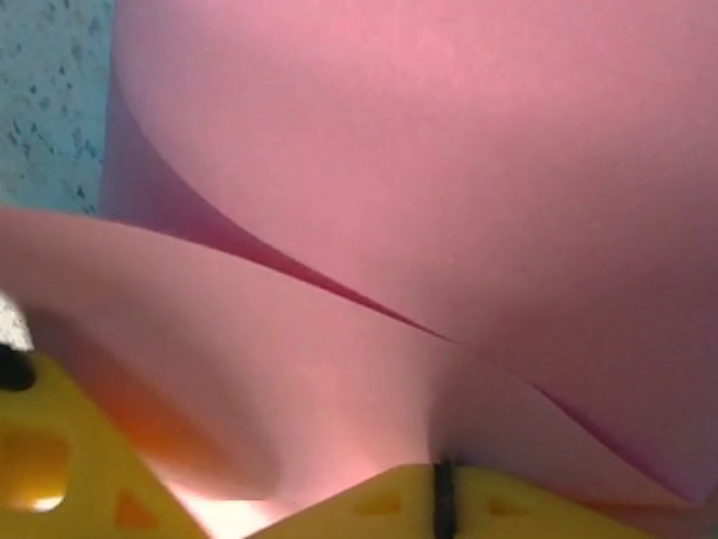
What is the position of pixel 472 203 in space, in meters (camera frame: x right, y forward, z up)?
(0.012, 0.077, 0.007)

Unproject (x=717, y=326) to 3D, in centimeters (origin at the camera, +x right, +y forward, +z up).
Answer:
(3.2, 6.5, -0.5)

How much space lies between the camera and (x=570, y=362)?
0.076m

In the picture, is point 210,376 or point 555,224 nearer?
point 555,224

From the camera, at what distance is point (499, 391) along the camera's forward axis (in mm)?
83

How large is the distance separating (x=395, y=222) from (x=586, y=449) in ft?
0.104

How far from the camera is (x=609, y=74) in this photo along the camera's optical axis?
6.3 centimetres

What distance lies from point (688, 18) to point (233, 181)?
0.060 metres

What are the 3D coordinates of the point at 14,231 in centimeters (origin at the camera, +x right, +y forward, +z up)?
(-4.9, 11.4, 0.6)

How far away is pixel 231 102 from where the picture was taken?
9.4cm

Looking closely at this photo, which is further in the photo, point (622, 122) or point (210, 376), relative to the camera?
point (210, 376)

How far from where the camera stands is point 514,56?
0.068 metres

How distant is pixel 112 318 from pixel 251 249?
2.8cm

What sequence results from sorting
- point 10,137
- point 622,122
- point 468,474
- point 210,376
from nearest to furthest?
point 622,122 < point 468,474 < point 210,376 < point 10,137

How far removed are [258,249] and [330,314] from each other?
14mm

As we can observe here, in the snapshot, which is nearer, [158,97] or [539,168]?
[539,168]

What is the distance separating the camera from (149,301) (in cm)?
11.1

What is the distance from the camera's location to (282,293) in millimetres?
98

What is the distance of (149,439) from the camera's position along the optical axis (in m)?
0.126

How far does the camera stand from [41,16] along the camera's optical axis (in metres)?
0.118

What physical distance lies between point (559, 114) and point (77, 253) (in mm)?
74

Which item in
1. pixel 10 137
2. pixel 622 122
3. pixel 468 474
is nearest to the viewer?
pixel 622 122

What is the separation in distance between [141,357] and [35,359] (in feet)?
0.050
